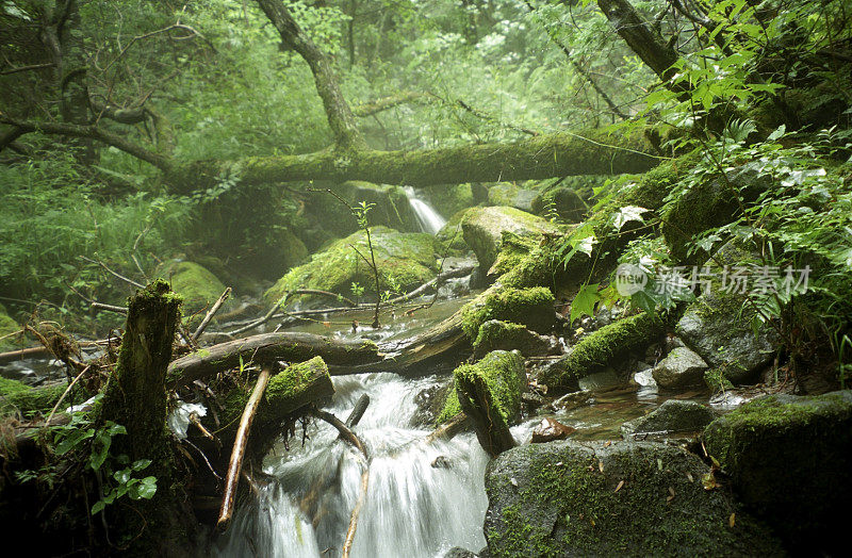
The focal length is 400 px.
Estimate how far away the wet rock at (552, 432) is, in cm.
277.3
